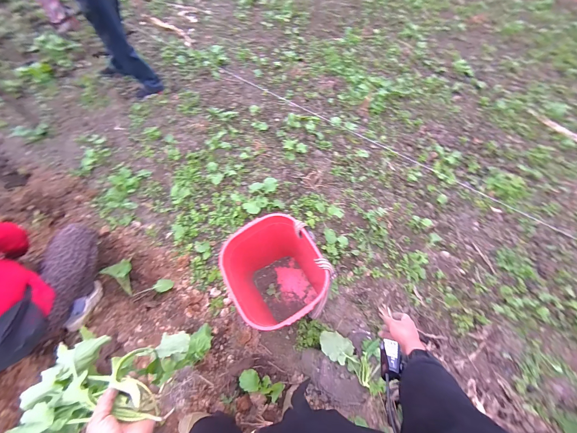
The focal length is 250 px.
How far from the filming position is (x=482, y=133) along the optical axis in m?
2.057

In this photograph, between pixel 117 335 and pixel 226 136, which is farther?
pixel 226 136

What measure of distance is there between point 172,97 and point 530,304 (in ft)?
9.259

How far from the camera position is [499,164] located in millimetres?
1906

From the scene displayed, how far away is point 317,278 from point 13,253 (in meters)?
1.362

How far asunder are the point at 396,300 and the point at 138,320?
4.364 feet

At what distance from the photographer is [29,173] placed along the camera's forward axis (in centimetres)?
174.9

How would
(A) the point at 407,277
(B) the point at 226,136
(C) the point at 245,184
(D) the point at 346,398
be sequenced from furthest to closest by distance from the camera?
(B) the point at 226,136, (C) the point at 245,184, (A) the point at 407,277, (D) the point at 346,398

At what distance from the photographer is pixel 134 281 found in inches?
54.10

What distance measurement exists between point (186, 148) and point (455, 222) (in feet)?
6.264

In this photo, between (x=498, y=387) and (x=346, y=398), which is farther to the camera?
(x=498, y=387)

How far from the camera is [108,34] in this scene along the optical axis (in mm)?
1669

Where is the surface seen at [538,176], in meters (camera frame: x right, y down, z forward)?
(1.866, -0.300, 1.896)

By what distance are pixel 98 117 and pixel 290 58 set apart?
175.5 centimetres

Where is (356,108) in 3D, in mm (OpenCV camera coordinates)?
(574, -904, 2131)

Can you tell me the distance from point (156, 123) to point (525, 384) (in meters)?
2.719

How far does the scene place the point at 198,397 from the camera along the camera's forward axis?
1086mm

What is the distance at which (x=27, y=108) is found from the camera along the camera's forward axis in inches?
68.03

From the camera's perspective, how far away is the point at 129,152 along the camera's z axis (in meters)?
1.795

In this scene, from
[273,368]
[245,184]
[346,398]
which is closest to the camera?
[346,398]

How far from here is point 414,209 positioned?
1.643 metres

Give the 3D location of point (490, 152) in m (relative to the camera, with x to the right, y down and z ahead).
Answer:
(1.555, -0.493, 1.958)
